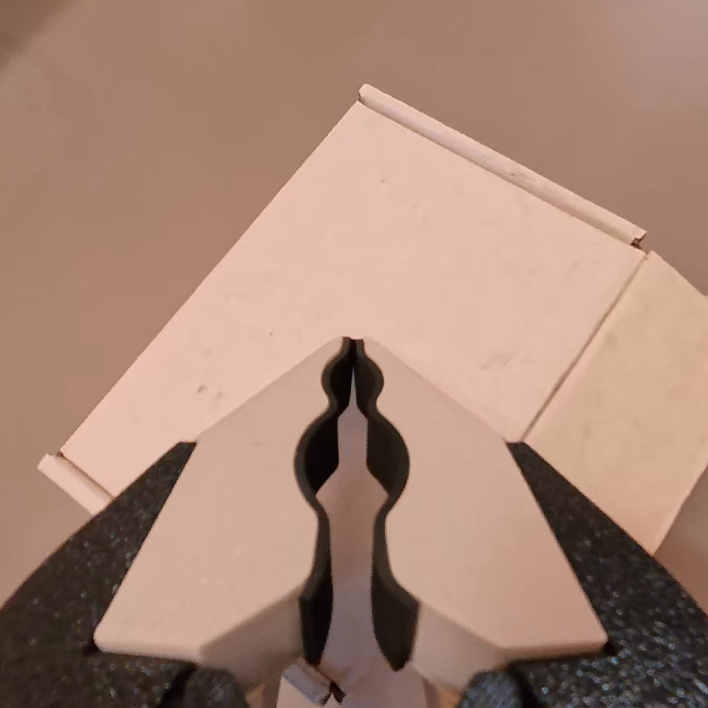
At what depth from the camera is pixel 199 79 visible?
0.891 feet

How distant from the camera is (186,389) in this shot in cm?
15.4

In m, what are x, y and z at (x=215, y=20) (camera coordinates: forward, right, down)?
(0.284, -0.069, -0.165)

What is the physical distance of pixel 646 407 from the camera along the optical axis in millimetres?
146

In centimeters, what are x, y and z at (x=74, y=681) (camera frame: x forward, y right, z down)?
(5.7, -3.2, 3.7)

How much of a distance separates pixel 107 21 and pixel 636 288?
0.291 meters

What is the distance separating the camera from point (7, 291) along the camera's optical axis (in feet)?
0.783

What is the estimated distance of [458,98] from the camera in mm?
250

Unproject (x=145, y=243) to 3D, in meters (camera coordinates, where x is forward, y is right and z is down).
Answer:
(0.241, -0.092, -0.047)

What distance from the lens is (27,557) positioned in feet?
0.639

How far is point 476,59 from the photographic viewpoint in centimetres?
25.8

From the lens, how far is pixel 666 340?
0.151 meters

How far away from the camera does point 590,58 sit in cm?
25.1

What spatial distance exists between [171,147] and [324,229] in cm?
13.0
